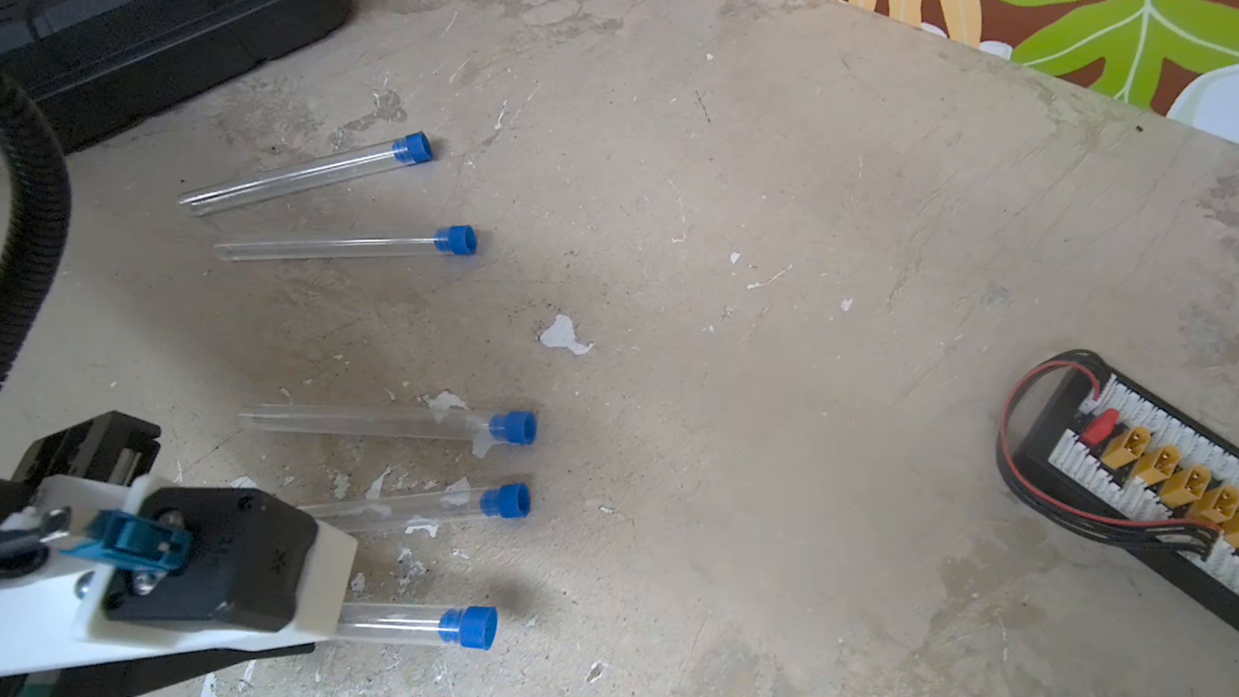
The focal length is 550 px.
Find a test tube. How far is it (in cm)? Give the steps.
Position in the image: (396, 153)
Endpoints: (181, 207), (429, 145)
Size in pixels = √((429 - 181)² + (207 - 145)²) = 256 px
Real size ≈ 16.9 cm
Depth = focal length · real size / size in pixels = 550 · 16.9 / 256 = 36.3 cm
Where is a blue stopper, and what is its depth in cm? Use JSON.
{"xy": [511, 428], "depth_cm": 28.5}
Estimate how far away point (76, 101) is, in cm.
36.0
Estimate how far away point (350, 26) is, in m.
0.420
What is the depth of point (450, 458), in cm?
29.4
